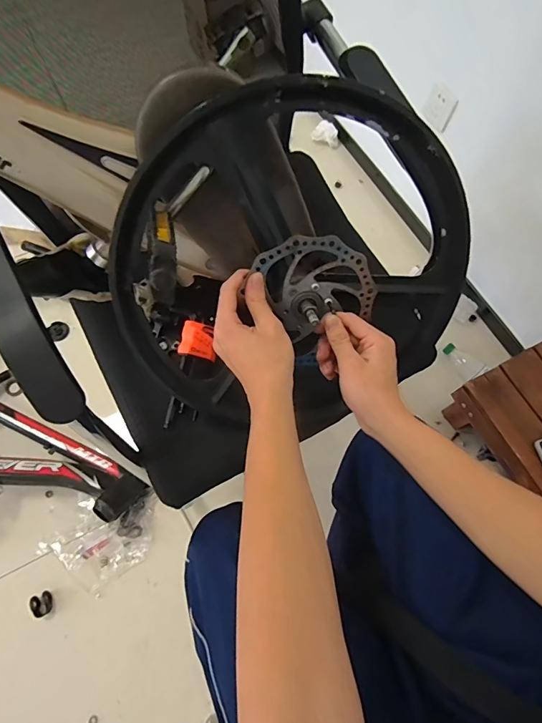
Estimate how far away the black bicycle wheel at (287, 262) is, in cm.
47.2
